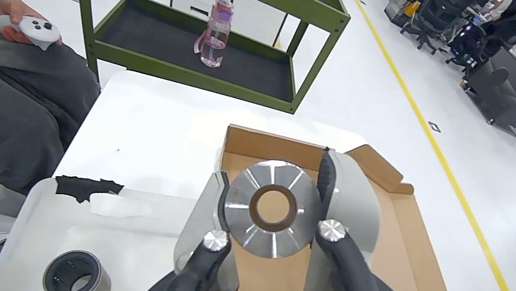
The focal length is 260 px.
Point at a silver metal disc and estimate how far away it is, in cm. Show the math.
Position in the image: (264, 238)
Edge pixels: (258, 255), (286, 162)
Apparent span = √((286 - 258)² + (255 - 162)²) = 97 px
Real span ≈ 4.2 cm
Distance from the camera = focal length · real span / apparent span = 260 · 4.2 / 97 = 11.3 cm
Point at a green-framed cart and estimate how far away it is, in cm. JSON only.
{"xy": [145, 36], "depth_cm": 88.0}
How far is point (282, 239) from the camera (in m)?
0.111
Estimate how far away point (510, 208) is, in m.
2.080
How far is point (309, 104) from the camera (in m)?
1.728
